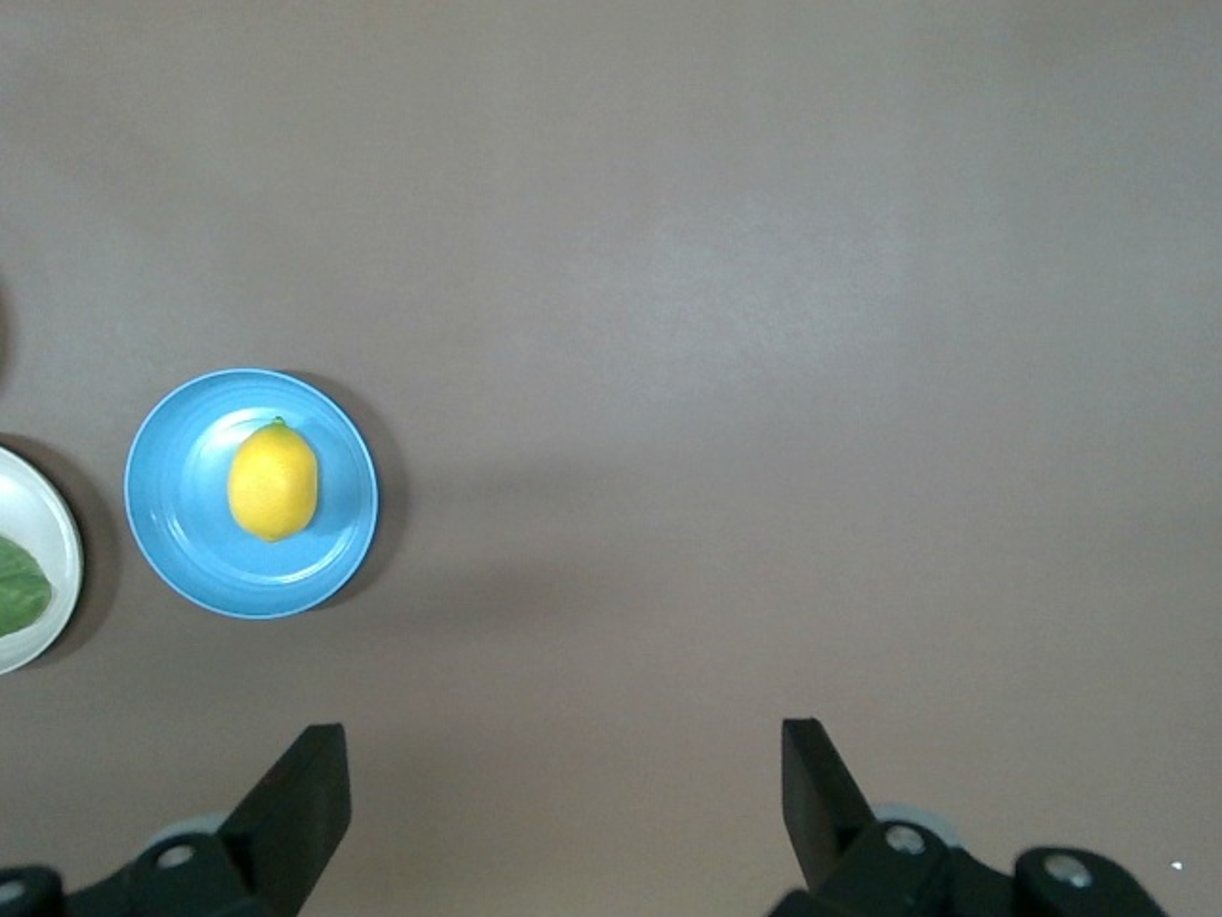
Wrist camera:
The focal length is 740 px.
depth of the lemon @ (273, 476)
roughly 54 cm
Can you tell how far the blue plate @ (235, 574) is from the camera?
roughly 60 cm
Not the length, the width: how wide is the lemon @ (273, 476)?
roughly 8 cm
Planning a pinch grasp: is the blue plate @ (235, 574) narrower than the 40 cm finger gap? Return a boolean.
true
